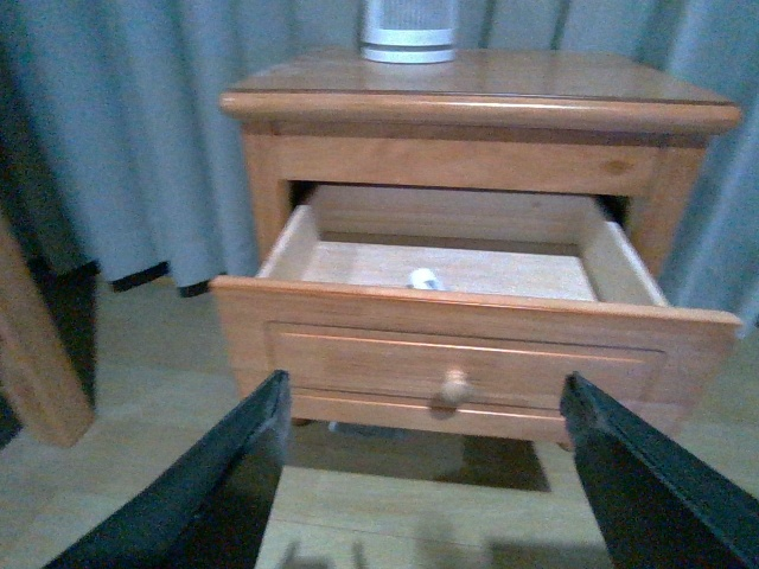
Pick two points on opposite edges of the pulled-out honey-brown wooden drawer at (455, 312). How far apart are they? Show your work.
Actual span ≈ 37.7 cm
Edge pixels: (217, 301), (735, 326)
Span in the image = √((735 - 217)² + (326 - 301)²) = 519 px
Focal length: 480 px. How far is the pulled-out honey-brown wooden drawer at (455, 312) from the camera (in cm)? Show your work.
Depth = focal length × actual span / span in the image = 480 × 37.7 / 519 = 34.9 cm
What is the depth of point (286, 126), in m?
0.475
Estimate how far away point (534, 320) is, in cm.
34.4
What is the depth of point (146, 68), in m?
0.754
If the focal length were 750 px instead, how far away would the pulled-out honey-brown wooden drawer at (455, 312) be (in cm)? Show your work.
Depth = focal length × actual span / span in the image = 750 × 37.7 / 519 = 54.5 cm
